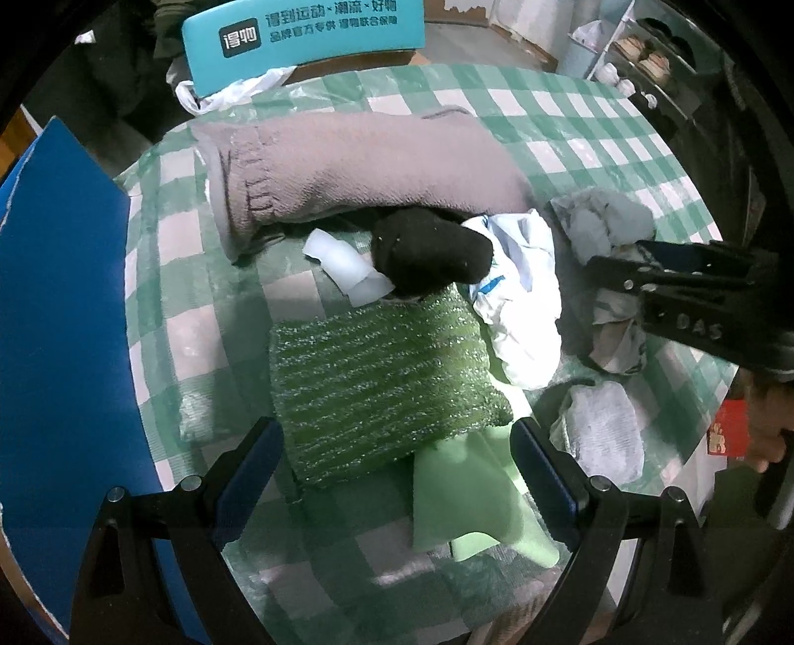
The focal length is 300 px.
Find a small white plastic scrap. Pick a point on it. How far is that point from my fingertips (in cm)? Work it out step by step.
Where the fingertips would meet: pixel (394, 413), depth ≈ 13.1 cm
Small white plastic scrap: pixel (342, 268), depth ≈ 15.0 cm
Ahead = object depth − fingertip depth = 15.0 − 13.1 = 1.9 cm
Right of the fingertips ≈ -2.6 cm
Down from the fingertips ≈ -6.8 cm
Straight-line distance = √(ahead² + right² + down²) = √(1.9² + (-2.6)² + (-6.8)²) = 7.5 cm
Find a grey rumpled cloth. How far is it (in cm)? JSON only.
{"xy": [604, 228], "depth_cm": 15.4}
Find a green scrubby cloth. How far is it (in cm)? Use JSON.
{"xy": [377, 376], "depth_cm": 13.5}
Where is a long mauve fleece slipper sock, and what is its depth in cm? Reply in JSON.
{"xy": [357, 169], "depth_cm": 11.5}
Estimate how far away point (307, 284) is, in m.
0.157
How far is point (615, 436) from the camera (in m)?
0.109
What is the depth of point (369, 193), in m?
0.122
